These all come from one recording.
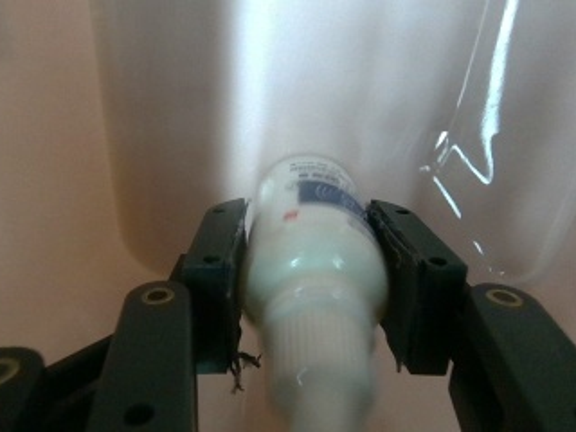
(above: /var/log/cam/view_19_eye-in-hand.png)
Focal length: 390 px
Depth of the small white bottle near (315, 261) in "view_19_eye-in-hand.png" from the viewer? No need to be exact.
71 mm

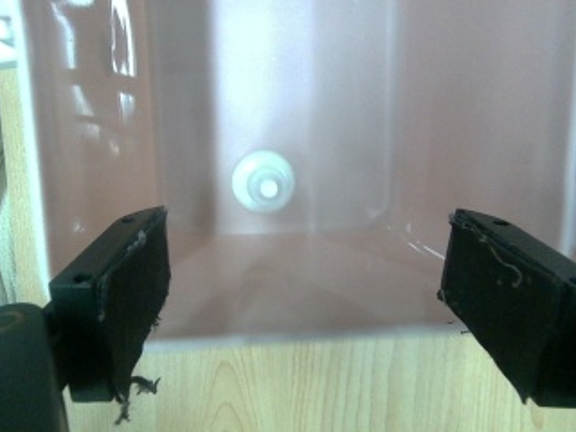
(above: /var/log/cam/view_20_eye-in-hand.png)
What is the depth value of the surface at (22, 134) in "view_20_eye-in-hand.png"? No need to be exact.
211 mm

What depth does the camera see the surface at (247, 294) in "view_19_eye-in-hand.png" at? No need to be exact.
75 mm

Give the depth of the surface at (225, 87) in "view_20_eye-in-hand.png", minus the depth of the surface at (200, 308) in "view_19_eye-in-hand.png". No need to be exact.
141 mm

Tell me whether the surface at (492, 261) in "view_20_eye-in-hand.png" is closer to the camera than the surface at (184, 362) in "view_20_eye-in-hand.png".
Yes

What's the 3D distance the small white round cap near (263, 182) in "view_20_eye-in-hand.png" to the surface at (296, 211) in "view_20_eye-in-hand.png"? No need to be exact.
26 mm

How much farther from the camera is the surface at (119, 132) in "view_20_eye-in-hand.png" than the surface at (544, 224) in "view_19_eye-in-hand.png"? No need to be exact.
80 mm

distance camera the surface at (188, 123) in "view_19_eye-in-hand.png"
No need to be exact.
110 mm

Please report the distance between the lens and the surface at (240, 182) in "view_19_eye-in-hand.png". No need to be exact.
110 mm

